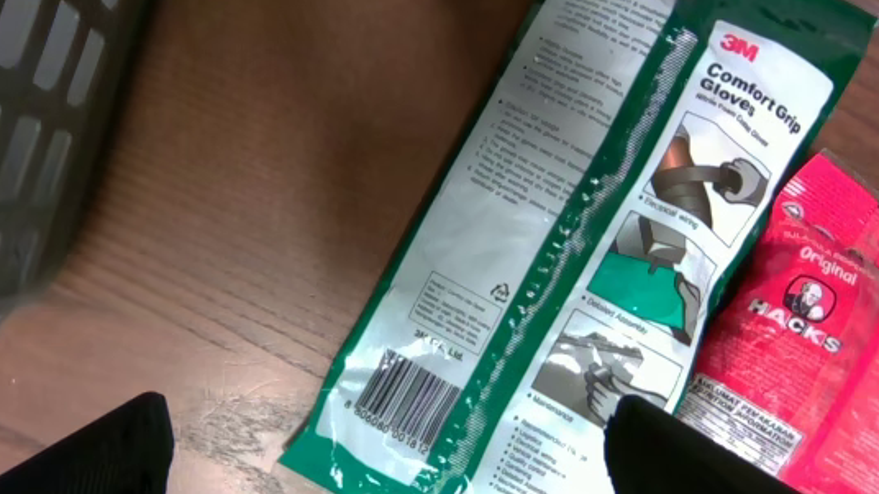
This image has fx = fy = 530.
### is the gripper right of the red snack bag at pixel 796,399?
No

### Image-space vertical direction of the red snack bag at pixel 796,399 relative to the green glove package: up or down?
Down

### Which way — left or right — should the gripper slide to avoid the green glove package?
Left

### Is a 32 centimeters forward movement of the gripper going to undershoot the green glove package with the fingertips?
No

